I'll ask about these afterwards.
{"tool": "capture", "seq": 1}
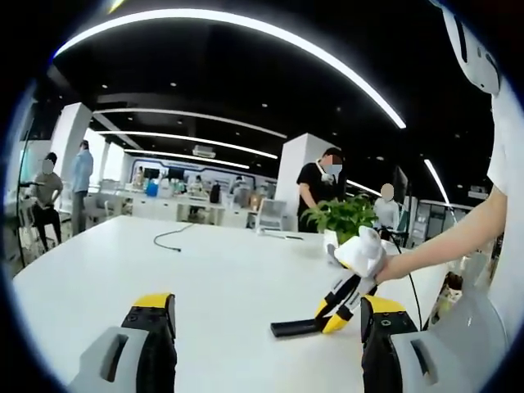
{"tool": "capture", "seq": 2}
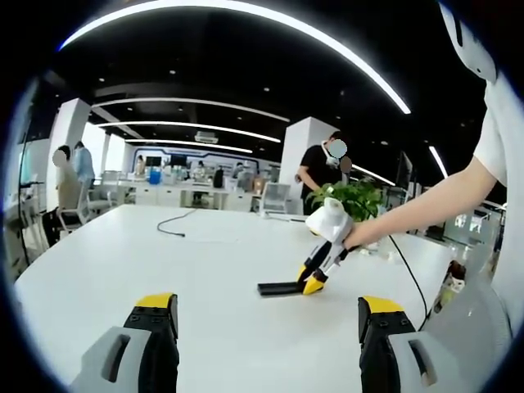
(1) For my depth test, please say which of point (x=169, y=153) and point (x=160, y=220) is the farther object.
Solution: In terms of distance to the camera, between point (x=169, y=153) and point (x=160, y=220) the larger belongs to point (x=169, y=153).
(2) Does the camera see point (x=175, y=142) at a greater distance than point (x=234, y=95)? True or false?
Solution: True
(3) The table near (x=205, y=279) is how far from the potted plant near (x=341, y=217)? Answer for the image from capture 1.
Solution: Measured in 3D, the distance from the potted plant near (x=341, y=217) to the table near (x=205, y=279) is 63.0 cm.
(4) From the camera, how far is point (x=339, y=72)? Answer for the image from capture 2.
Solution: Relative to the camera, point (x=339, y=72) sits at a depth of 156.7 cm.
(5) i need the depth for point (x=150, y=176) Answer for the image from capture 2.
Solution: The picture puts point (x=150, y=176) at a depth of 264.7 cm.
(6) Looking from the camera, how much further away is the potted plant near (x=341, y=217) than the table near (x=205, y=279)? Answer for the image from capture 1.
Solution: Measured from the camera, the potted plant near (x=341, y=217) sits behind the table near (x=205, y=279) by 36.2 cm.
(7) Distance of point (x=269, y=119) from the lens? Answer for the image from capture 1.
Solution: The picture puts point (x=269, y=119) at a depth of 303.1 cm.
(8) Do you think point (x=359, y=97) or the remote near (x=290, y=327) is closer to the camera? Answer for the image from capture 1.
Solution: For point (x=359, y=97) versus the remote near (x=290, y=327), closer to the camera is the remote near (x=290, y=327).
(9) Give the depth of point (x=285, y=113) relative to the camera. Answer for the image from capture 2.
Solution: The estimated depth of point (x=285, y=113) from the camera is 322.5 cm.
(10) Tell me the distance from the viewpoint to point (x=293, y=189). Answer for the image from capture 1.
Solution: From the lens, point (x=293, y=189) is about 345.1 cm away.
